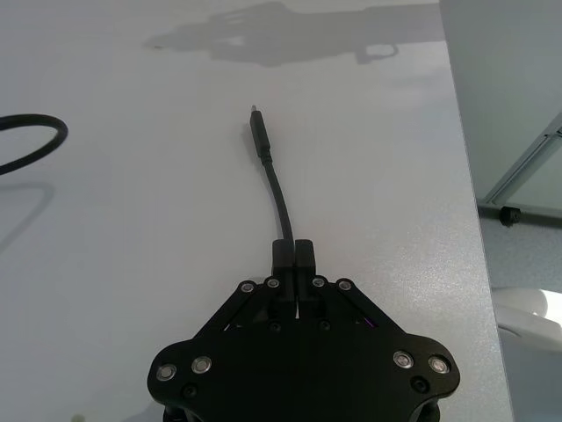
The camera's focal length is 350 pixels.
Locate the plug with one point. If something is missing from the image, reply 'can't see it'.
(x=258, y=141)
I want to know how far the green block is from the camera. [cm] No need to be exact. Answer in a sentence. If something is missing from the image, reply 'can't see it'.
can't see it
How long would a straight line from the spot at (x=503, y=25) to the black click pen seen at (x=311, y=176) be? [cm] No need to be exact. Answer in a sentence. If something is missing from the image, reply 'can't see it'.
can't see it
